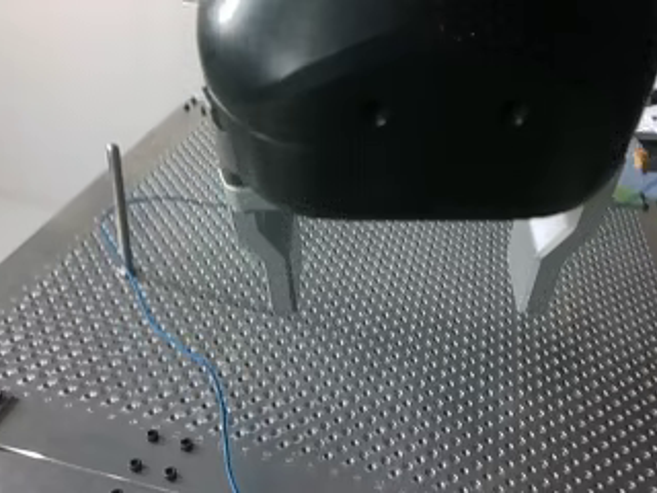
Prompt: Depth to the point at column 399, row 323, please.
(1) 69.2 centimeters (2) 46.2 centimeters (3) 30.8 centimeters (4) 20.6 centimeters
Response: 1

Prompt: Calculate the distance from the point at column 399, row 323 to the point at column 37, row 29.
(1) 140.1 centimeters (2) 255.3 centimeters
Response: 1

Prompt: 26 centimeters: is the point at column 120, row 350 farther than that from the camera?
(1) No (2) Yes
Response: 2

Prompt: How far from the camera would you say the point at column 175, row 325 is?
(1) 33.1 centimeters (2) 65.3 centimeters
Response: 2

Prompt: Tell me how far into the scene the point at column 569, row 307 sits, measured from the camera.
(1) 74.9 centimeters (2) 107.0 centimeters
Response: 1

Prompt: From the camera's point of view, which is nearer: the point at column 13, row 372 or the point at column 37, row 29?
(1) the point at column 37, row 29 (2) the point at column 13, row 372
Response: 2

